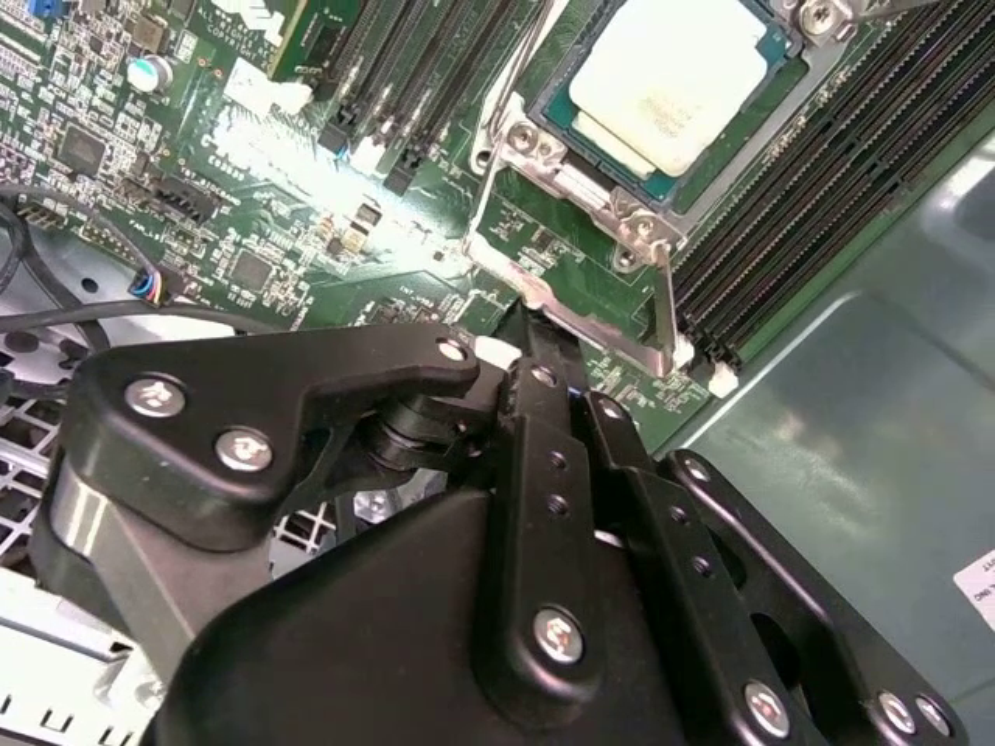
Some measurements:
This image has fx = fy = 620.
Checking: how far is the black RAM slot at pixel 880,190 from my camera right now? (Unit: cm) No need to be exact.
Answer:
19 centimetres
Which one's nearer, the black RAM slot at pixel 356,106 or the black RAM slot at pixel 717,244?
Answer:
the black RAM slot at pixel 356,106
